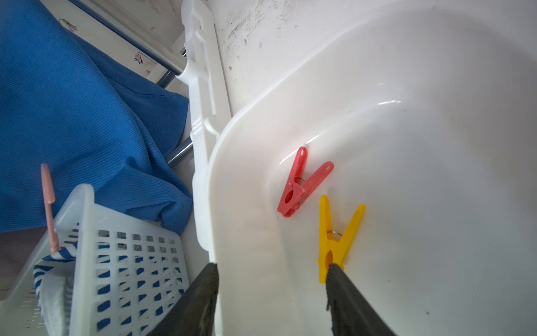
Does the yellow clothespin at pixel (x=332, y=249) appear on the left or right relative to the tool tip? right
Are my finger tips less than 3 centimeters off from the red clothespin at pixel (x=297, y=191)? nope
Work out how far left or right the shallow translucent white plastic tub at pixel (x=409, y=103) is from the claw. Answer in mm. 94 millimeters right
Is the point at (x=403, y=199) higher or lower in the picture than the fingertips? higher
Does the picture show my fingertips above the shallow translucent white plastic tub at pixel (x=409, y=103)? nope
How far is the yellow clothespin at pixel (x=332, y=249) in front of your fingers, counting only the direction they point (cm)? 2.9 centimeters
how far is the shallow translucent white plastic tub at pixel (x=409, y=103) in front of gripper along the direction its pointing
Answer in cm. 7.2 centimeters
